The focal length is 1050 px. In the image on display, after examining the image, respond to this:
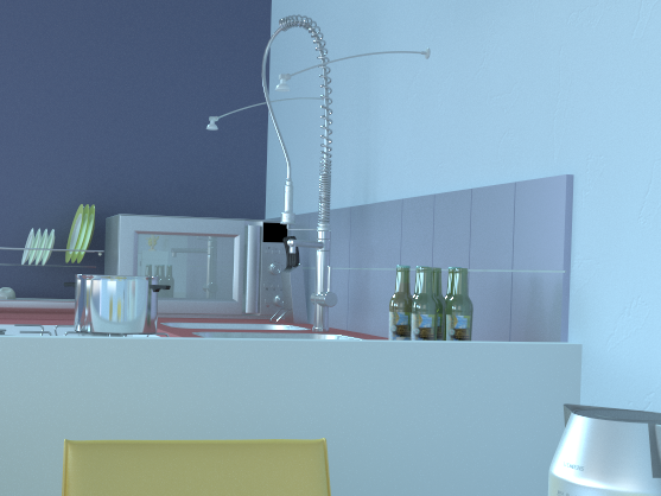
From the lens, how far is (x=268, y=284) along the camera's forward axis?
12.2ft

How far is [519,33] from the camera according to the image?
229 centimetres

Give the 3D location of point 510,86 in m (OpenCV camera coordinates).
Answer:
(0.38, -0.35, 2.32)

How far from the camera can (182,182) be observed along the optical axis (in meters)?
3.99

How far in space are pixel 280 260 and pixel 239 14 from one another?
1020mm

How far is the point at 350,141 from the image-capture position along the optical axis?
10.6 feet

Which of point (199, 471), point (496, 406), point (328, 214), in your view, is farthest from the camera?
point (328, 214)

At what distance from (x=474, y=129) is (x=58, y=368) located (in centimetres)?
119

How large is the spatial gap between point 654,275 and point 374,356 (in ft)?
1.60

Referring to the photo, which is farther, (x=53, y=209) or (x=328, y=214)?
(x=53, y=209)

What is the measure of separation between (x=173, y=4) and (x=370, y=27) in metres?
1.17

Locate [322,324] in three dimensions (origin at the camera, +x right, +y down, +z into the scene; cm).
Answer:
(-2, 22, 301)

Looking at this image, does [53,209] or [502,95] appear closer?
[502,95]

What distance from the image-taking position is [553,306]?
82.2 inches

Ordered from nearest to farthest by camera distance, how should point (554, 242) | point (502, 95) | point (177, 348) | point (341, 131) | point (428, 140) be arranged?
1. point (177, 348)
2. point (554, 242)
3. point (502, 95)
4. point (428, 140)
5. point (341, 131)

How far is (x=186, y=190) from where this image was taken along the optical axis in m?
4.00

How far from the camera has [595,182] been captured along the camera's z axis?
200 centimetres

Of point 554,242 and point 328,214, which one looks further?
point 328,214

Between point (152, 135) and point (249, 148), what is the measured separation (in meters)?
0.38

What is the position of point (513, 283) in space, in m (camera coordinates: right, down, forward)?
(0.38, 0.07, 2.24)

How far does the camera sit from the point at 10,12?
3787 millimetres

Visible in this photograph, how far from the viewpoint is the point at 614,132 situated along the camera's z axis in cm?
195

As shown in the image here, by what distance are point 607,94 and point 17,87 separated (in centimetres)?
246
